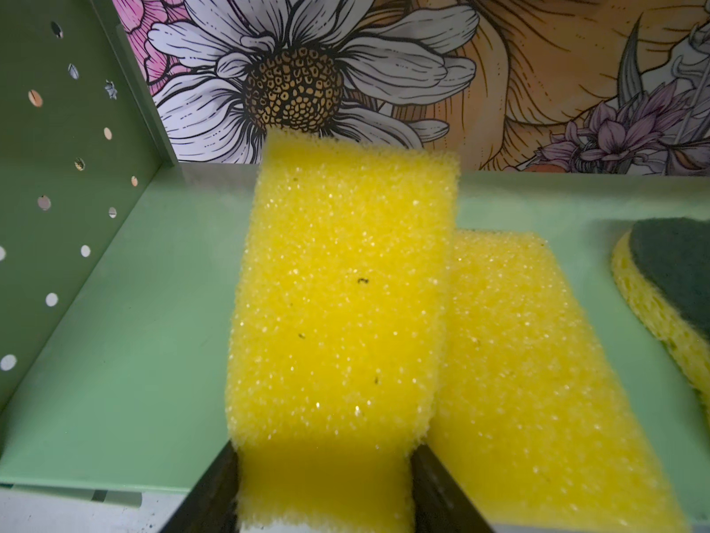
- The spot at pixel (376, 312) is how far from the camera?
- 9.1cm
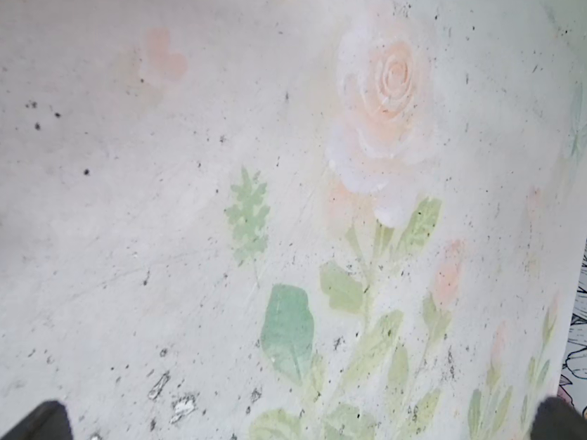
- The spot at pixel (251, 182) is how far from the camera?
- 18.3cm
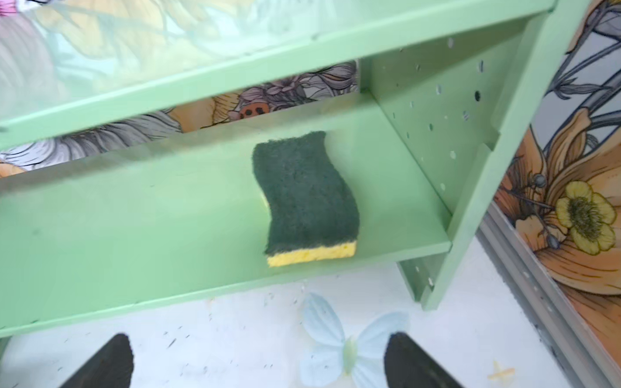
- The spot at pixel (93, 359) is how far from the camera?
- 7.3cm
